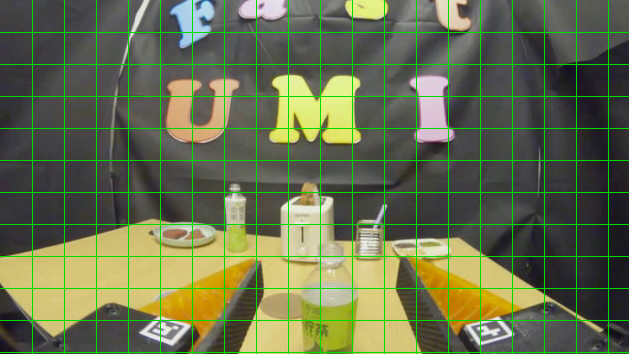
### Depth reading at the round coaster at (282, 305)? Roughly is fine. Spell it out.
four hundred fifty-three millimetres

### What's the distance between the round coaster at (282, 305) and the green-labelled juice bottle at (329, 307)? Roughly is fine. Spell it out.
two hundred seventy-six millimetres

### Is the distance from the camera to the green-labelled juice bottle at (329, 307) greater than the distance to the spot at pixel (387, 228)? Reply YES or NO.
NO

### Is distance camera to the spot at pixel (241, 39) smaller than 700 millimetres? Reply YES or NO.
NO

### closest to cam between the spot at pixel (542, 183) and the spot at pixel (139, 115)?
the spot at pixel (542, 183)

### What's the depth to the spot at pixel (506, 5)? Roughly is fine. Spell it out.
seven hundred forty-four millimetres

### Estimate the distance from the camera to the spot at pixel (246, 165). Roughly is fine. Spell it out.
one thousand nine millimetres

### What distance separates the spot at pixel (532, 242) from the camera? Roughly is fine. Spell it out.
seven hundred eighty-eight millimetres

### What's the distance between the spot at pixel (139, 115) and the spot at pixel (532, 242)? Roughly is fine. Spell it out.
one thousand seven hundred thirty millimetres

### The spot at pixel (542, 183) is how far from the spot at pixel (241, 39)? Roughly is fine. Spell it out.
one thousand three hundred sixty-two millimetres

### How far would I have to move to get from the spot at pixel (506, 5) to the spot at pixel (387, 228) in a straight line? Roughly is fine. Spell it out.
one thousand two hundred twenty millimetres

